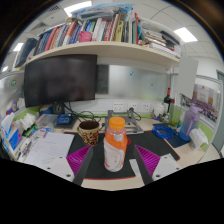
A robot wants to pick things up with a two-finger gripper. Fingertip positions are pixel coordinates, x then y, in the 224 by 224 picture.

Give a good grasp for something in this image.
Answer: [[101, 132], [129, 133]]

